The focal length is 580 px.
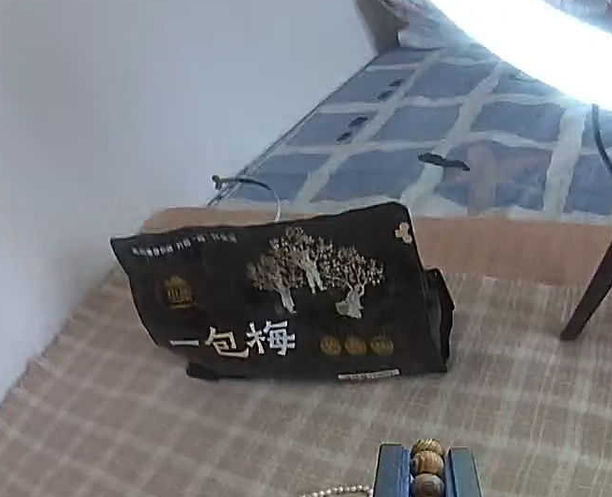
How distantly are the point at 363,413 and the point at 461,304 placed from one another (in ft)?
0.424

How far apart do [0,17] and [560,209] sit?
2.075 feet

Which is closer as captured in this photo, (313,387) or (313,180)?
(313,387)

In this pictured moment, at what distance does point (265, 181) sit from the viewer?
2.686ft

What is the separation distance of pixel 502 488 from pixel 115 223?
1.805 ft

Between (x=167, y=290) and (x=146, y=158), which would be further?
(x=146, y=158)

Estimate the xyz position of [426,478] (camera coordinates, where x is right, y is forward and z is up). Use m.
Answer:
(0.024, 0.110, -0.047)

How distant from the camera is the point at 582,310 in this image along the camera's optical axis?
0.382m

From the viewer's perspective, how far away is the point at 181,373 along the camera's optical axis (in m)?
0.506

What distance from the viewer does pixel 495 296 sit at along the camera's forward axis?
46.2cm

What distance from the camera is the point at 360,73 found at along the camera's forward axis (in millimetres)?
1110

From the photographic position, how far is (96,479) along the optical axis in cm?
43.1

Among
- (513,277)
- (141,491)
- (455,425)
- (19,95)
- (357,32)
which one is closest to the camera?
(455,425)

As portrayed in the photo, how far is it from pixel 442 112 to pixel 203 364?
54.8 centimetres

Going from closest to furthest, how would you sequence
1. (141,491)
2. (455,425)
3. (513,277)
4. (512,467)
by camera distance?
(512,467) < (455,425) < (141,491) < (513,277)

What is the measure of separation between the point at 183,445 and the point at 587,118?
64.7cm

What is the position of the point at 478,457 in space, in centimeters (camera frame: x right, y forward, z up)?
(11.0, 34.6, -13.6)

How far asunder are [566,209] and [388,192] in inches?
8.27

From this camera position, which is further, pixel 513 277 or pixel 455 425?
pixel 513 277

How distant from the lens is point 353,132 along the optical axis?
2.864ft

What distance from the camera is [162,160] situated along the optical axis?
0.750 meters

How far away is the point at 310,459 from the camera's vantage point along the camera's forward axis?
387 millimetres

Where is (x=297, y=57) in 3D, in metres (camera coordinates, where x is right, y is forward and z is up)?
(-0.024, 0.970, 0.330)
